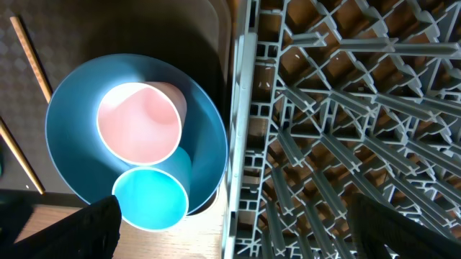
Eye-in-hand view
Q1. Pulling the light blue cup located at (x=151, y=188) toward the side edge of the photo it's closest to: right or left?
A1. Left

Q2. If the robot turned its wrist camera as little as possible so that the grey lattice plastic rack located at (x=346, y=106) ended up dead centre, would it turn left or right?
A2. Right

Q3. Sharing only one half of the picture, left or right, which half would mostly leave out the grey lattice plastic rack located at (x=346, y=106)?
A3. Left

